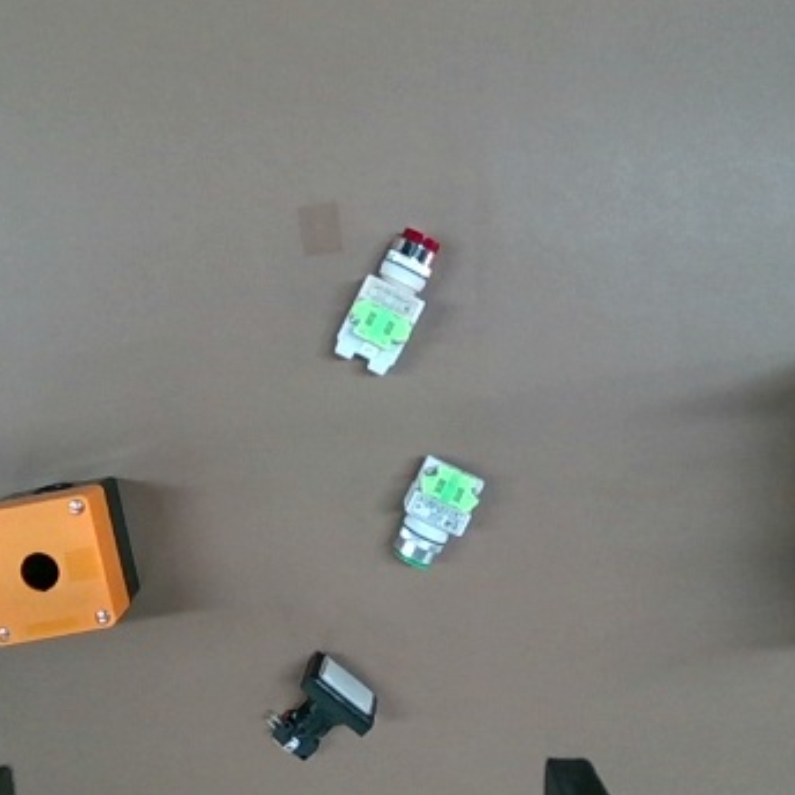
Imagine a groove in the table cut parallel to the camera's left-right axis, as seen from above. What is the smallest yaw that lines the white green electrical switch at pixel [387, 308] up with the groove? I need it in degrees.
63
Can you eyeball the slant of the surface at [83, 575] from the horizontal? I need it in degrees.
1
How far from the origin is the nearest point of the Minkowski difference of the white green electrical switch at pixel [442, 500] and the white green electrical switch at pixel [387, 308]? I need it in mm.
56
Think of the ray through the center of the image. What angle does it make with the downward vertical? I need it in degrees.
7
